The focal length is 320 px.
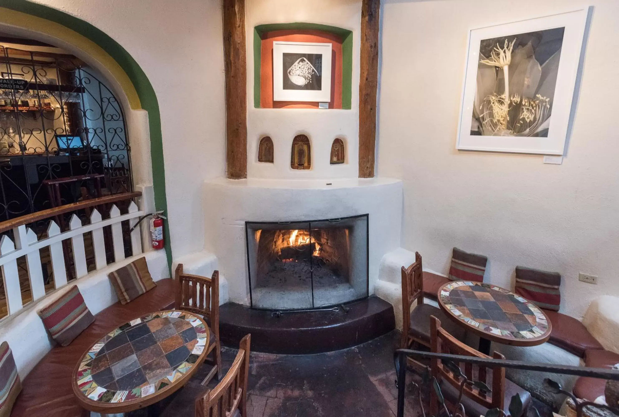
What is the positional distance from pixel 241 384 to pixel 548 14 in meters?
3.56

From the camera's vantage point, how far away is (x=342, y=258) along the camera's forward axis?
355 centimetres

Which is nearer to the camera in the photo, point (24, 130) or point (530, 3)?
point (530, 3)

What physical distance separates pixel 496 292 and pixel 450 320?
18.0 inches

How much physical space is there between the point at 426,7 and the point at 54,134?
12.5 feet

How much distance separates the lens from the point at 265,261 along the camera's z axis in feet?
11.6

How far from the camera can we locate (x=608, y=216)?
256 centimetres

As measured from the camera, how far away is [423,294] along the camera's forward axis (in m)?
3.13

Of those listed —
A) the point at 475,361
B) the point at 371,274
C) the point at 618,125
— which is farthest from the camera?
the point at 371,274

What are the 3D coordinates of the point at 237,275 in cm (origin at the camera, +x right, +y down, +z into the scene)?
(-75, 69, 330)

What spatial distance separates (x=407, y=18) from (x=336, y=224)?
2.31m

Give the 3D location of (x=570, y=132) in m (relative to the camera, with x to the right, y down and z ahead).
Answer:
(2.17, -0.63, 2.64)

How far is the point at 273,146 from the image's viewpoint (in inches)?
138

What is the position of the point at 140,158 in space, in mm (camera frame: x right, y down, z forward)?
(-1693, -499, 3180)

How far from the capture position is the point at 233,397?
1.61 meters

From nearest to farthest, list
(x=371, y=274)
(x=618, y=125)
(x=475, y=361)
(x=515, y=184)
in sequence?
(x=475, y=361)
(x=618, y=125)
(x=515, y=184)
(x=371, y=274)

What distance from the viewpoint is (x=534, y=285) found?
113 inches

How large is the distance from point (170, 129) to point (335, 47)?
2.00 metres

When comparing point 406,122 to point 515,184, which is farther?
point 406,122

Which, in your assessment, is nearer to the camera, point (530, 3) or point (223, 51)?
point (530, 3)

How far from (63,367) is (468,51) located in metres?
4.19

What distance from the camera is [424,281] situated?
11.0 feet

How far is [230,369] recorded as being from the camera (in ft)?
4.99
